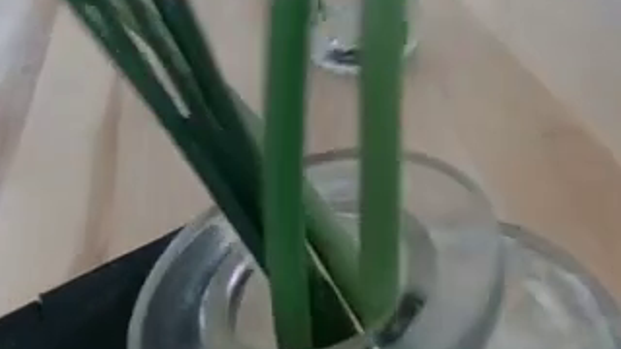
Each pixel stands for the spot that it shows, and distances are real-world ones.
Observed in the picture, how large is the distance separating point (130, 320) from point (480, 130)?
0.624ft

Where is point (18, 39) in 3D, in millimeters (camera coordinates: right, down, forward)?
(-168, -79, 376)

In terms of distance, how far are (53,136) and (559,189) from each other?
21.6cm

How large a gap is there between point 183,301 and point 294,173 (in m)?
0.028

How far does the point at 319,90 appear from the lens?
0.285 meters

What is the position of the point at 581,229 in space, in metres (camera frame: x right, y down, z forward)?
(0.088, 0.018, 0.198)

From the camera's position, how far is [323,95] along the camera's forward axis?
0.282 meters

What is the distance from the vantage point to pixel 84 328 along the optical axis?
0.073 m

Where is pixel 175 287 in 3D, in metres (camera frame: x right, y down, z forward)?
(-0.018, 0.015, 0.087)

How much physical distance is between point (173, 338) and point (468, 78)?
0.729 feet

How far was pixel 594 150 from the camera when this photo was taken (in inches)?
8.90

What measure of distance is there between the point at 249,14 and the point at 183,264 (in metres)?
0.283

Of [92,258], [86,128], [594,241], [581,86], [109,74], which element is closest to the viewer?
[594,241]

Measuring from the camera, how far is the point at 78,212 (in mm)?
247

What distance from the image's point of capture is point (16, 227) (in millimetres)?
245

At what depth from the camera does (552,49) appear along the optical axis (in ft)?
0.927

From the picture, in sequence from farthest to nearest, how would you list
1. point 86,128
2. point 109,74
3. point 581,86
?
1. point 109,74
2. point 86,128
3. point 581,86

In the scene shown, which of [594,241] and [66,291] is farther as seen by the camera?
[594,241]

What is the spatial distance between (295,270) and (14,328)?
0.102 feet

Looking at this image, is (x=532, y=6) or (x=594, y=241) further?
(x=532, y=6)

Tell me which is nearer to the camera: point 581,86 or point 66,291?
point 66,291

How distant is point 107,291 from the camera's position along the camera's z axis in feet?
0.267

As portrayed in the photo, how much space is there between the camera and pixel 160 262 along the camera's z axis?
0.091 meters
